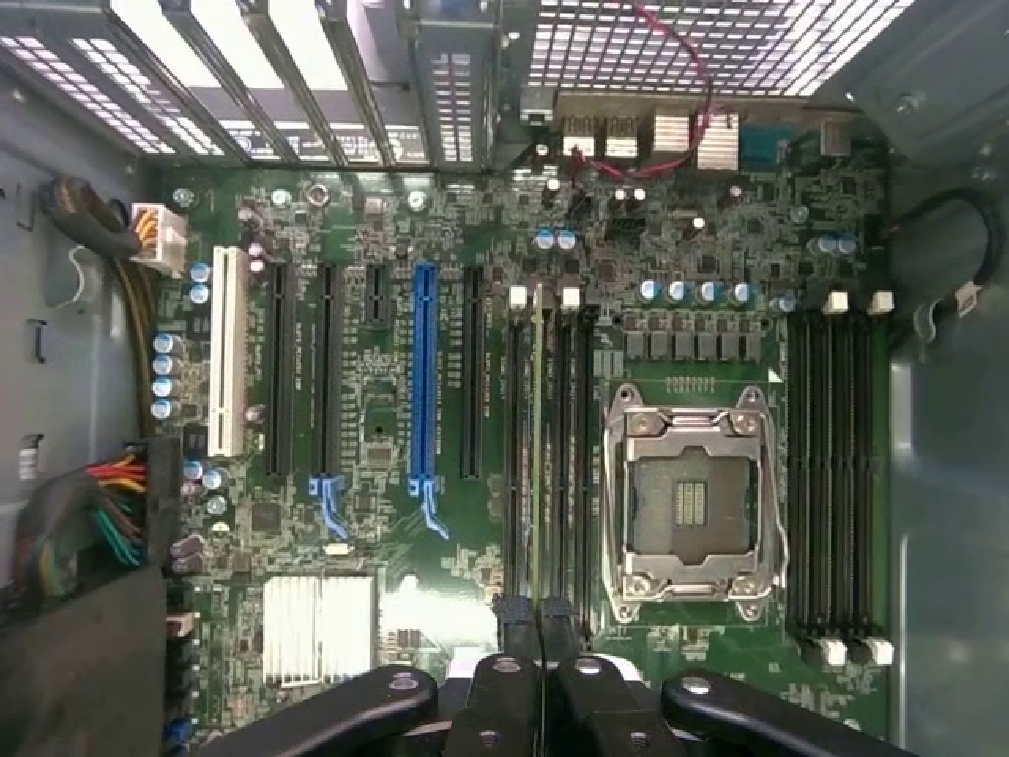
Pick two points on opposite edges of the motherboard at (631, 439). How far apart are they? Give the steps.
True span ≈ 30.6 cm
Opposite edges: (182, 439), (886, 439)
Span in the image = 886 - 182 = 704 px
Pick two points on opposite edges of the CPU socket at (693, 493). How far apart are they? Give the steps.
True span ≈ 8.3 cm
Opposite edges: (692, 408), (695, 600)
Span in the image = sqrt((695 - 692)^2 + (600 - 408)^2) = 192 px
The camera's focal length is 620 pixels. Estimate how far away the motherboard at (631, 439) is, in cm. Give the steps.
Distance from the camera = focal length * true span / span in the image = 620 * 30.6 / 704 = 26.9 cm
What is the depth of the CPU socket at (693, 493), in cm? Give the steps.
Distance from the camera = focal length * true span / span in the image = 620 * 8.3 / 192 = 26.8 cm
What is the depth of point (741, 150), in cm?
26.9
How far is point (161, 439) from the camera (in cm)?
24.9
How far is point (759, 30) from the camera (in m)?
0.197
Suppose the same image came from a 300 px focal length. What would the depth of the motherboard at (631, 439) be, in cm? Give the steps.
Distance from the camera = focal length * true span / span in the image = 300 * 30.6 / 704 = 13.0 cm
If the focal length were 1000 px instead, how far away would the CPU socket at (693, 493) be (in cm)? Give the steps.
Distance from the camera = focal length * true span / span in the image = 1000 * 8.3 / 192 = 43.2 cm
